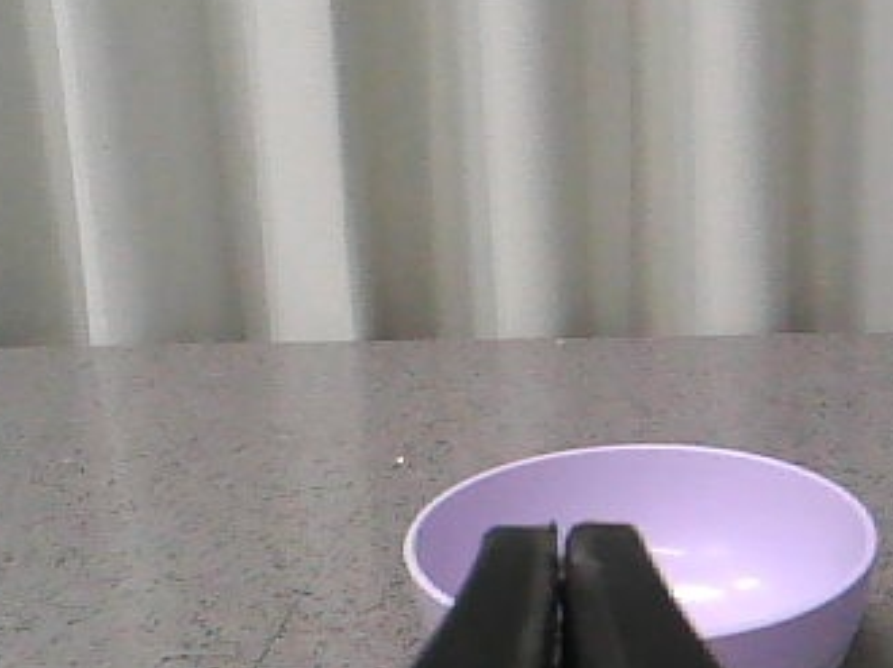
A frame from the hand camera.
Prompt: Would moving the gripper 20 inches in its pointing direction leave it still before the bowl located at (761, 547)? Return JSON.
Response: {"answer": false}

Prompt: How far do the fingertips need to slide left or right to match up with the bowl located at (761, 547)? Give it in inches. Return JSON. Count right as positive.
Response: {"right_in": 2.5}

